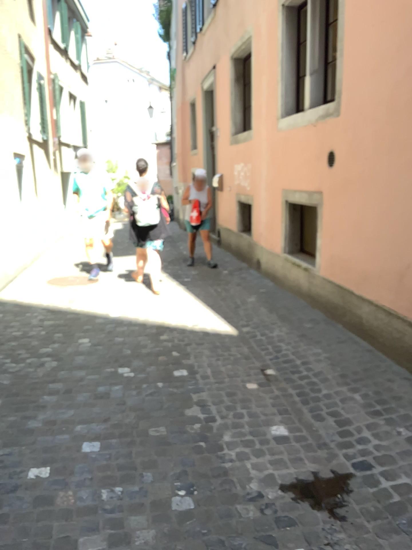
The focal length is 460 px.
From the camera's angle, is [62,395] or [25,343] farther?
[25,343]

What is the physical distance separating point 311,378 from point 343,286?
3.88 ft

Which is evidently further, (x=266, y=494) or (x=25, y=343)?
(x=25, y=343)

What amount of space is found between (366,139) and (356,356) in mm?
1662

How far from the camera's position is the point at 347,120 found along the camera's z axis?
3.84 metres

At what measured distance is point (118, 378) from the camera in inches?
129

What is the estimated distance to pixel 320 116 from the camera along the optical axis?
439 centimetres

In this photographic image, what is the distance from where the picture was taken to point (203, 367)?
350 cm

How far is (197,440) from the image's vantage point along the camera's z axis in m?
2.51

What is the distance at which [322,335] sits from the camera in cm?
399

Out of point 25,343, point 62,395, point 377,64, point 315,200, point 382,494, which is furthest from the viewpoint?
point 315,200

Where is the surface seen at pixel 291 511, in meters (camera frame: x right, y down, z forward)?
(0.37, 1.03, 2.01)

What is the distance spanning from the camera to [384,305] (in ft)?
11.3

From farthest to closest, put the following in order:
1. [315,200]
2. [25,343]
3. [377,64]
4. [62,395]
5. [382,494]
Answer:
[315,200] > [25,343] > [377,64] > [62,395] > [382,494]

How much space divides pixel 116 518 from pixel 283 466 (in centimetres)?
85

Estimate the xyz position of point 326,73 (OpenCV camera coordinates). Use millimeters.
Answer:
(1121, -1880, 4344)

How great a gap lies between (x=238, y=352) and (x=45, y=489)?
2004 mm

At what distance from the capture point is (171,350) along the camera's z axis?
12.6 feet

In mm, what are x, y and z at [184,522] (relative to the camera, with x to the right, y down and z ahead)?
(-92, 1025, 1908)

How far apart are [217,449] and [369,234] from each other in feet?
6.84

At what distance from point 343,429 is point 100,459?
133cm

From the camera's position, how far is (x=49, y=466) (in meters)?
2.24
